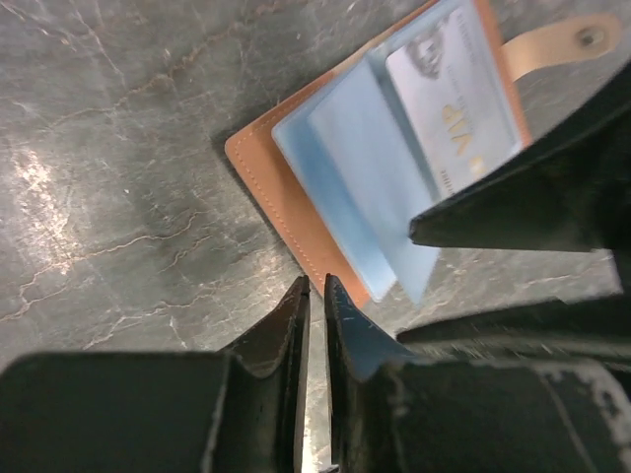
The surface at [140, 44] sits 6 in from the camera.
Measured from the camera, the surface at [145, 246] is 6 in away.
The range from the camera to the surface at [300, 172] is 7 in.
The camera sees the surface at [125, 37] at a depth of 5 in.
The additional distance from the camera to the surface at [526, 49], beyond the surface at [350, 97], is 2 in.
